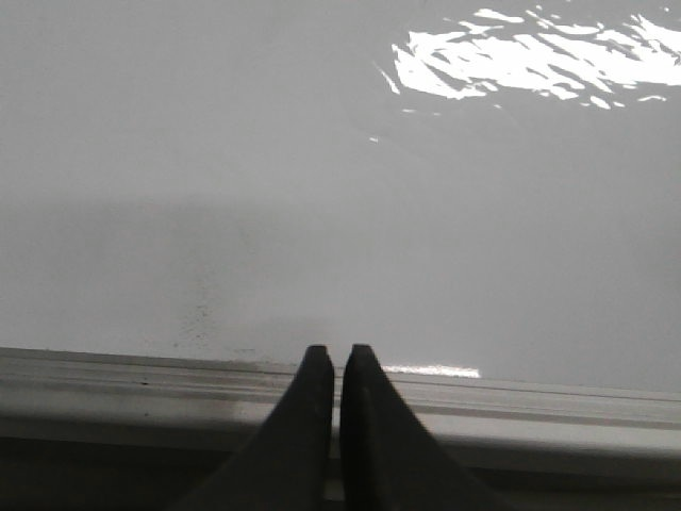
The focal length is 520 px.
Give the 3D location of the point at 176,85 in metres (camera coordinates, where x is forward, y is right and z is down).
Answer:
(0.187, -0.058, -0.053)

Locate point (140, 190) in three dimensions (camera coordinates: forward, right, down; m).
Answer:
(0.177, -0.067, -0.015)

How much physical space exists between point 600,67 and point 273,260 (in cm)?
14.4

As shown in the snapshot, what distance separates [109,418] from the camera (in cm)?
15.6

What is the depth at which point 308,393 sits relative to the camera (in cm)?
9.0

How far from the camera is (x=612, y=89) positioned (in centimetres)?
20.1

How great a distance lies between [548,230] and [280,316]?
9.7cm

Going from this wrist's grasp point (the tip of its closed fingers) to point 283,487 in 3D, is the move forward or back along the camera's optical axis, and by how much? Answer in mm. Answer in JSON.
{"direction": "back", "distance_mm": 51}

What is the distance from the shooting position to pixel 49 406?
156mm

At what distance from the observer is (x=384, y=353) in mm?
168

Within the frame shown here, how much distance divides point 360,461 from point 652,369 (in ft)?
0.415

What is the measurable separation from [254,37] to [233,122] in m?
0.036

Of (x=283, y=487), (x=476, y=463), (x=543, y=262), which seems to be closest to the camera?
(x=283, y=487)

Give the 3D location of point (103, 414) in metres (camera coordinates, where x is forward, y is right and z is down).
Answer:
(0.156, -0.070, 0.053)

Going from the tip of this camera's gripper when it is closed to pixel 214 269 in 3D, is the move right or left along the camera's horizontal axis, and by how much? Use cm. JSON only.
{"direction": "left", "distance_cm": 4.1}

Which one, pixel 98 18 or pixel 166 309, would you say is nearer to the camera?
pixel 166 309

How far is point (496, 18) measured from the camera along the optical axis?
20.4cm

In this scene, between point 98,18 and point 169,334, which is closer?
point 169,334

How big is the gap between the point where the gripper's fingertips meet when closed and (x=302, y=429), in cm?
3.8

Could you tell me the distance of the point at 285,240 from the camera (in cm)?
17.2

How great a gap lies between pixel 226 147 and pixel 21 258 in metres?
0.074

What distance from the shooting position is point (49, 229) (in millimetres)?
171

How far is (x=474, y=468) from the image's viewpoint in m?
0.160

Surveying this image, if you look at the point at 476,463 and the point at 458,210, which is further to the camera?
the point at 458,210

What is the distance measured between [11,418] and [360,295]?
0.110 meters

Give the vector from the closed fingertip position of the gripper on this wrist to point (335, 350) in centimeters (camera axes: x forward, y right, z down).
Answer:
(5.3, -0.1, 0.5)

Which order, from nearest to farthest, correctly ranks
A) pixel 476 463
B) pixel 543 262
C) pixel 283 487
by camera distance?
pixel 283 487 < pixel 476 463 < pixel 543 262
